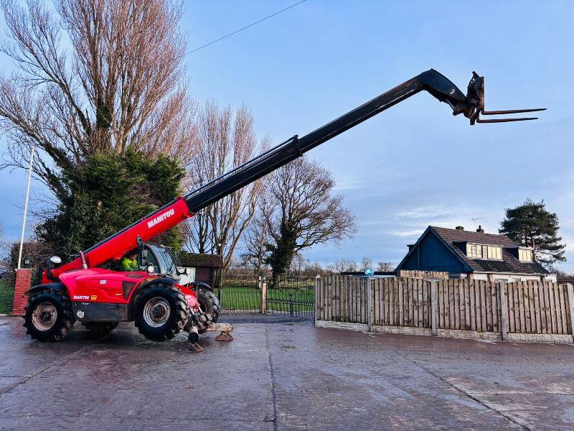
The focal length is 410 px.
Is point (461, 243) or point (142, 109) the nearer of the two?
point (142, 109)

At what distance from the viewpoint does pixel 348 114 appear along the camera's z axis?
10148 mm

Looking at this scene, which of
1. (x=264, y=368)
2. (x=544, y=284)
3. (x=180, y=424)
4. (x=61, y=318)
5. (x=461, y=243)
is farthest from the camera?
(x=461, y=243)

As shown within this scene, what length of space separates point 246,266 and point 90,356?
121 ft

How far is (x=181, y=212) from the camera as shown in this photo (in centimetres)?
1014

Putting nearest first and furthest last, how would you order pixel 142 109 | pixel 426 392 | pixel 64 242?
pixel 426 392
pixel 64 242
pixel 142 109

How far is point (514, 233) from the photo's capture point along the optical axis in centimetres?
5428

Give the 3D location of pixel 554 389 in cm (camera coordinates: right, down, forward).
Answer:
(407, 264, 625)

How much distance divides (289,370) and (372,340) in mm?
4626

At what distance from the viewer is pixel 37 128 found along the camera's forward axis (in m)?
19.9

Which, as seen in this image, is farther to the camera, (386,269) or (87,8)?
(386,269)

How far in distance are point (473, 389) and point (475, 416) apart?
52.2 inches

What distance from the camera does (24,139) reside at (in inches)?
782

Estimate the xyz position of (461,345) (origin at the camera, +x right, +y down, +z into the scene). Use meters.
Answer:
(4.42, 3.28, 10.43)

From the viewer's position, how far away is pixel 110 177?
1734 centimetres

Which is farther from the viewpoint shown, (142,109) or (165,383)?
(142,109)

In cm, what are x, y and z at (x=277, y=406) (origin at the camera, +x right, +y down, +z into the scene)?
(-12, 229, 496)

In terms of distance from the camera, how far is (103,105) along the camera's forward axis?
2112 cm

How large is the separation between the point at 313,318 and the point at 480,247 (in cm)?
2568

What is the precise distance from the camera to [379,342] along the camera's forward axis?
1054 cm

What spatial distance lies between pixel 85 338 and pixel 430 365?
7732mm

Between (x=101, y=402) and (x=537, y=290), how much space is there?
37.4 feet

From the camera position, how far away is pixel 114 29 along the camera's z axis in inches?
829
